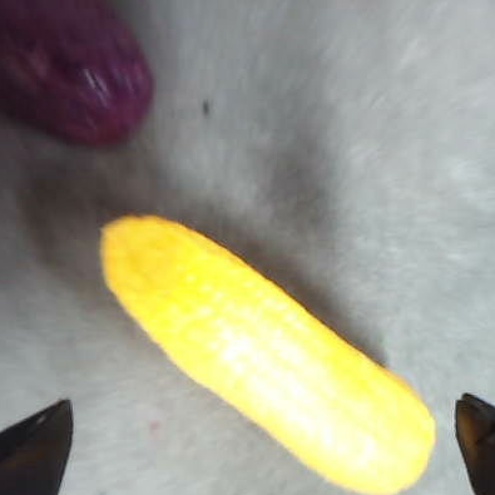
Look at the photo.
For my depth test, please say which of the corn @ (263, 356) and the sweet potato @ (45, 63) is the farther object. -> Of the corn @ (263, 356) and the sweet potato @ (45, 63), the one sitting further away is the corn.
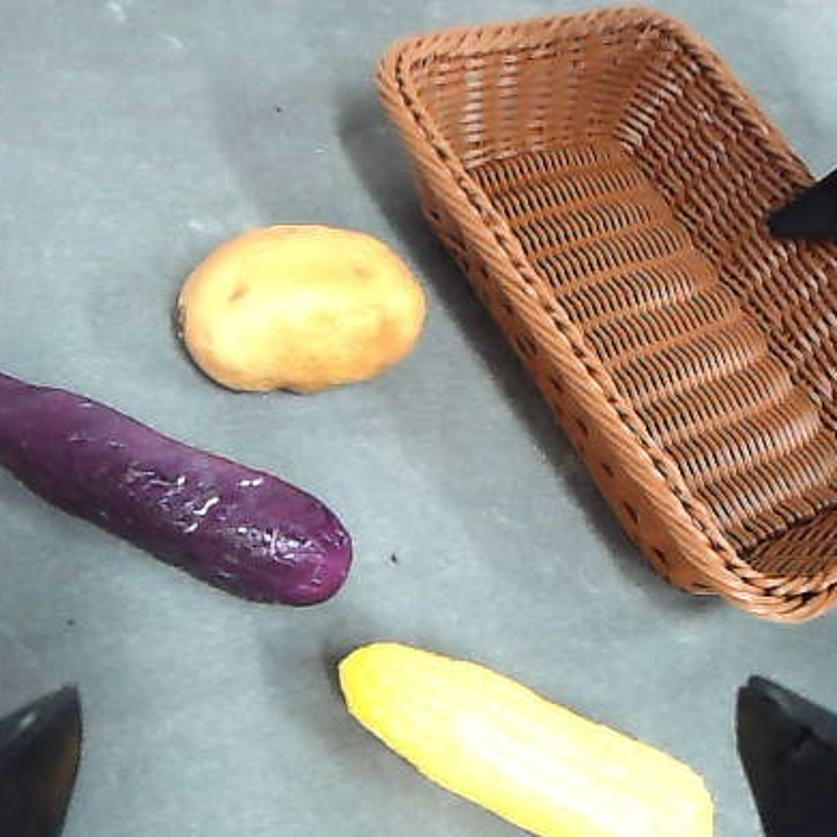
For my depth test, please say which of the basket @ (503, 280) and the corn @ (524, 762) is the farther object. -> Of the basket @ (503, 280) and the corn @ (524, 762), the one sitting further away is the basket.
